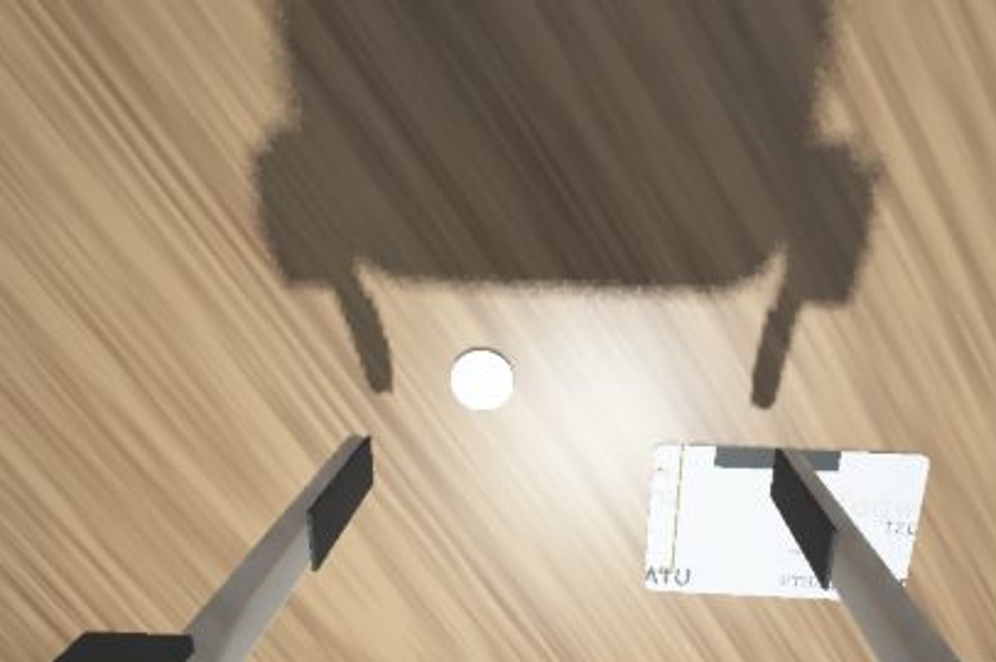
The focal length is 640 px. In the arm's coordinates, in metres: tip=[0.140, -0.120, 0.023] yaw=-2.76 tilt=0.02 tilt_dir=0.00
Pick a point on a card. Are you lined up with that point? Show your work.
Card: at (742, 530)
Spot straight below the gripper: (574, 419)
Offset right in the image ≈ 0.056 m
Offset up in the image ≈ -0.037 m
Image right, in the arm's axes = (cos(yaw), sin(yaw)) = (cos(-2.76), sin(-2.76)) = (-0.928, -0.372)
Image up, in the arm's axes = (-sin(yaw), cos(yaw)) = (0.372, -0.928)
Move = offset right * image right + offset up * image up = 0.056 * (-0.928, -0.372) + (-0.037) * (0.372, -0.928) = (-0.066, 0.014) m
Target = tip + move = (0.140, -0.120) + (-0.066, 0.014) = (0.074, -0.106) m
Distance to move = sqrt((-0.066)^2 + 0.014^2) = 0.067 m
Lined up (within 0.02 m)? 0.067 >= 0.02, so no
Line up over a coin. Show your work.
Coin: at (482, 378)
Spot straight below the gripper: (574, 419)
Offset right in the image ≈ -0.028 m
Offset up in the image ≈ 0.013 m
Image right, in the arm's axes = (cos(yaw), sin(yaw)) = (cos(-2.76), sin(-2.76)) = (-0.928, -0.372)
Image up, in the arm's axes = (-sin(yaw), cos(yaw)) = (0.372, -0.928)
Move = offset right * image right + offset up * image up = -0.028 * (-0.928, -0.372) + 0.013 * (0.372, -0.928) = (0.031, -0.002) m
Target = tip + move = (0.140, -0.120) + (0.031, -0.002) = (0.171, -0.122) m
Distance to move = sqrt(0.031^2 + (-0.002)^2) = 0.031 m
Already lined up (within 0.02 m)? 0.031 >= 0.02, so no
